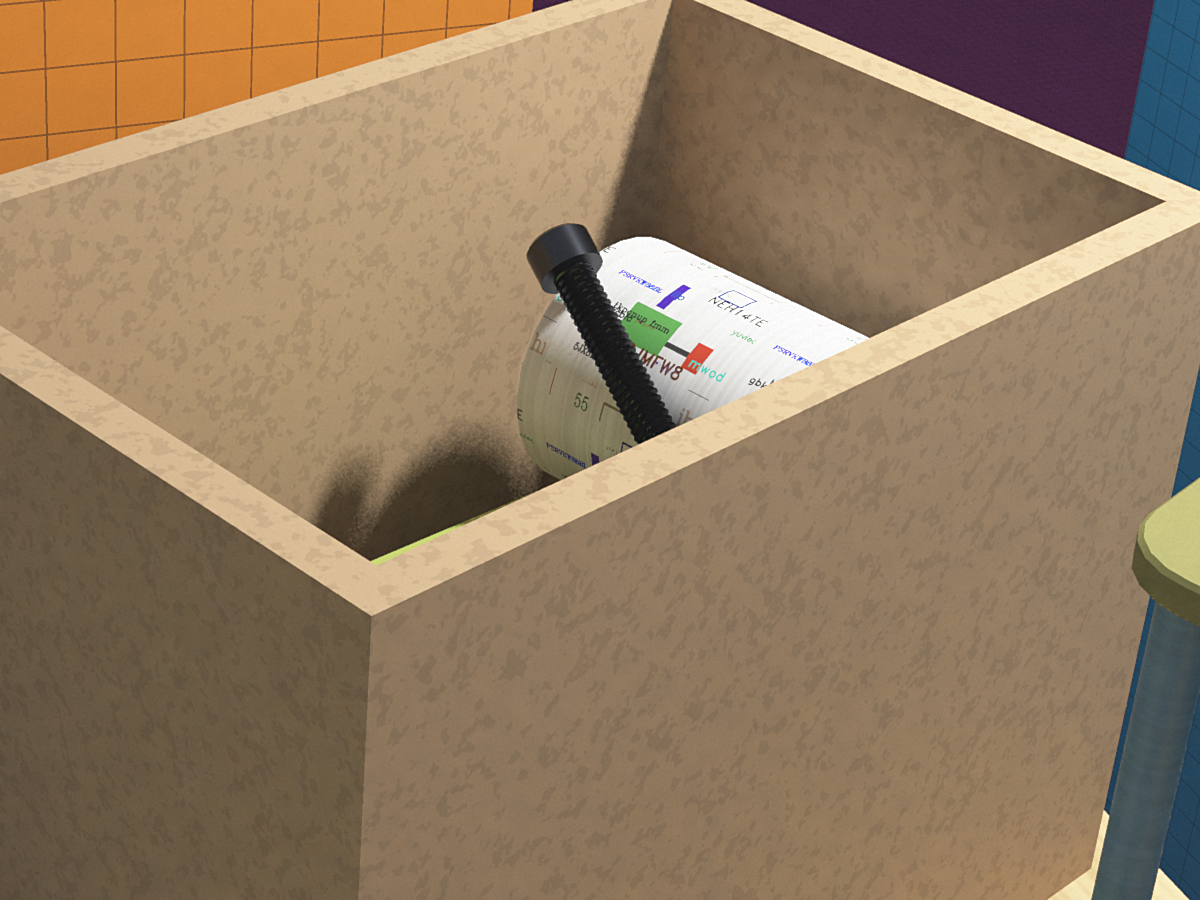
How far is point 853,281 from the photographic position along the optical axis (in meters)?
0.816

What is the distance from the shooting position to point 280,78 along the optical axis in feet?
3.815

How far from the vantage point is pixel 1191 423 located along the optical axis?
1.259 metres

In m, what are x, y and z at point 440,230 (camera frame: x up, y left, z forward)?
(0.062, 0.045, 0.797)

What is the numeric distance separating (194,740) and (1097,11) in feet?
10.192

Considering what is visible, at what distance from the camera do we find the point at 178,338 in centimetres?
73.8

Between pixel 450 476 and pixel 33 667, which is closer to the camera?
pixel 33 667

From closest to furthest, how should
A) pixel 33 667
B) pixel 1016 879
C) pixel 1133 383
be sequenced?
pixel 33 667 < pixel 1133 383 < pixel 1016 879

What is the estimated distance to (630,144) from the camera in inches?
33.24

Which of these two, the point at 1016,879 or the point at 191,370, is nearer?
the point at 191,370

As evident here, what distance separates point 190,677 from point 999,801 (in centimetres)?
27.5

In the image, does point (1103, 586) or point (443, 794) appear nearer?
point (443, 794)

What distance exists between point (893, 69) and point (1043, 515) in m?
0.145

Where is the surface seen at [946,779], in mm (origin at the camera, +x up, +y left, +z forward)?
(-87, -92, 746)

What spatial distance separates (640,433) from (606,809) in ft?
0.482

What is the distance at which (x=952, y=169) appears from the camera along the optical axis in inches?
30.58

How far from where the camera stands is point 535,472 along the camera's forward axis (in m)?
0.878

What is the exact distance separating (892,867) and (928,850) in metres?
0.016

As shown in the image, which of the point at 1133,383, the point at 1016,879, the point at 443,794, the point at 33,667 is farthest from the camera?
the point at 1016,879

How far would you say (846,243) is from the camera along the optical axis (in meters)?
0.814

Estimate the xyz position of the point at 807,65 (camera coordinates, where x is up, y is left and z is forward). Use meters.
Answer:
(0.110, -0.059, 0.802)

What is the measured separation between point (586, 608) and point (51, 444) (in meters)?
0.120

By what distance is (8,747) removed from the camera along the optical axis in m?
0.657
